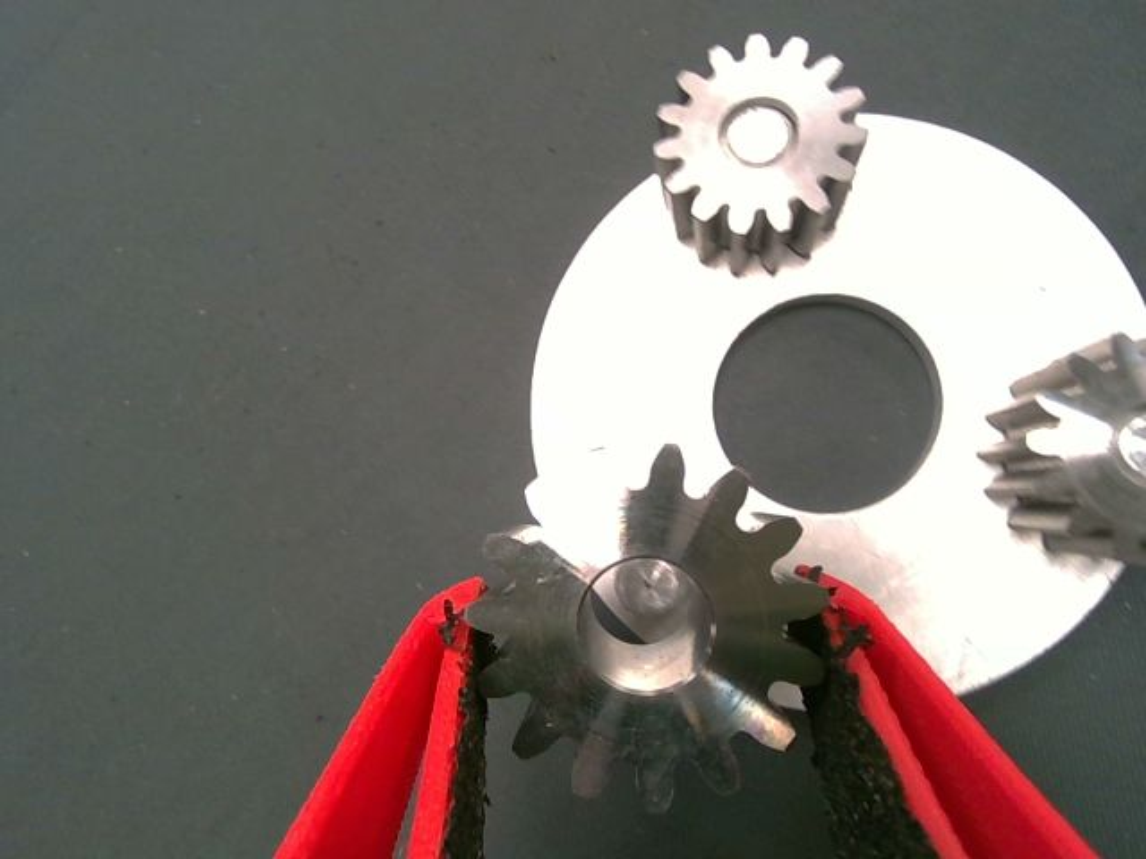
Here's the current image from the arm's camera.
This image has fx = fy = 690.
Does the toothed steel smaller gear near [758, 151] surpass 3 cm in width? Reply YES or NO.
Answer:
YES
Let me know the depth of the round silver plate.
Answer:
The round silver plate is at a depth of 15.9 cm.
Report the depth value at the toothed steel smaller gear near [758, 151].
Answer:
Measured from the camera, the toothed steel smaller gear near [758, 151] is 14.3 cm away.
